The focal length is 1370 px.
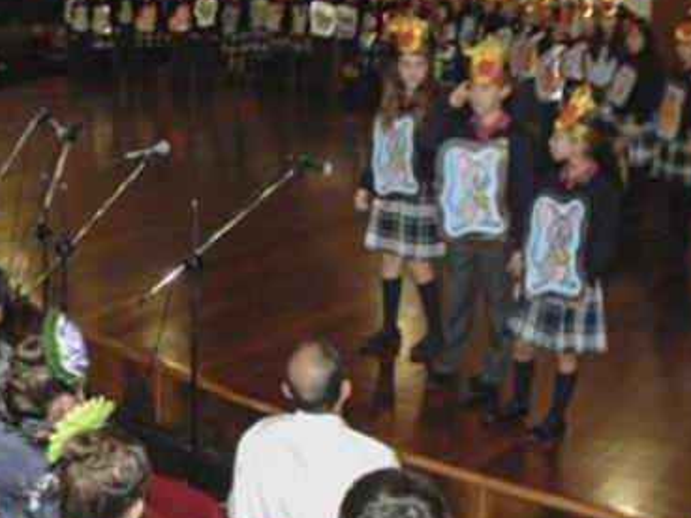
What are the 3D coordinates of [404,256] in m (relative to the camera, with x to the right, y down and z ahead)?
(0.24, -0.01, 5.81)

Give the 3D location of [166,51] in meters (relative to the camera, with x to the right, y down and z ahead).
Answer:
(-2.05, -2.37, 15.60)

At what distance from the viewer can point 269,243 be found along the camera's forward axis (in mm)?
7723

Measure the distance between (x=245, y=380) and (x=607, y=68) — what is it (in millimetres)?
4657

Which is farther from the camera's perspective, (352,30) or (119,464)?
(352,30)

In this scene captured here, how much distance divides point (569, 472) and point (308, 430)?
5.31ft

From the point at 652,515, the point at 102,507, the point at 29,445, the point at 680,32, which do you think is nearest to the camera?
the point at 102,507

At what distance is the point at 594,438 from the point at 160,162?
5.59 m

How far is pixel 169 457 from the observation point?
5.30m

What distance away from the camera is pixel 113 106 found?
1307 cm

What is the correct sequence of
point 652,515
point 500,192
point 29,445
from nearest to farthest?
point 29,445 < point 652,515 < point 500,192

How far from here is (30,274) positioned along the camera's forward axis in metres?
6.94

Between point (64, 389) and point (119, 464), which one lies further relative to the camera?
point (64, 389)

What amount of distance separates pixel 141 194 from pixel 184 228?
992 mm

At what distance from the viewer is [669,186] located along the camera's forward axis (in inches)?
313

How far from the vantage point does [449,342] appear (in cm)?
548

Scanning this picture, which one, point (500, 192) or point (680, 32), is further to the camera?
point (680, 32)

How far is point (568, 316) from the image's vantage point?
488 centimetres

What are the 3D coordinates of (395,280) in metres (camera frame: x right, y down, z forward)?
(0.21, 0.09, 5.87)

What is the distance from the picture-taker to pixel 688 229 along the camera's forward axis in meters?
7.93

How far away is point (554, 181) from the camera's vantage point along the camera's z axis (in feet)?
16.2

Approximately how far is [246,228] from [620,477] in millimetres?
3826

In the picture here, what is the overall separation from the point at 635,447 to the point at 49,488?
2.68 metres
